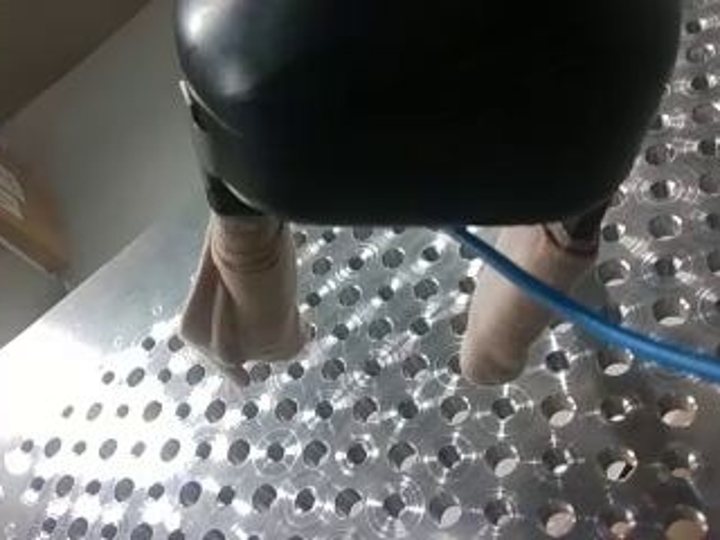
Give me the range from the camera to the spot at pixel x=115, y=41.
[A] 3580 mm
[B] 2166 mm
[B]
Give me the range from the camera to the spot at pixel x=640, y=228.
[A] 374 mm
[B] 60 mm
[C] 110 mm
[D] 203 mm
[D]
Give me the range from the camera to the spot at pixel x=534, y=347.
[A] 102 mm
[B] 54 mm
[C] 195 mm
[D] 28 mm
[C]
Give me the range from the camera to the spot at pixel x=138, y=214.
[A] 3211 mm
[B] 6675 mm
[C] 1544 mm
[C]
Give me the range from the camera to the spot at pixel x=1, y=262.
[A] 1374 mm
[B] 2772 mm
[A]
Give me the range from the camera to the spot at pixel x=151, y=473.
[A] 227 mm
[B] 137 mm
[A]
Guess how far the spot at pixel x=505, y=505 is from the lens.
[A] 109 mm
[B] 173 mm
[B]
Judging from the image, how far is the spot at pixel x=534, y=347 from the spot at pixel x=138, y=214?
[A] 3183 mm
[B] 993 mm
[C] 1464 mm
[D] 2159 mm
[C]
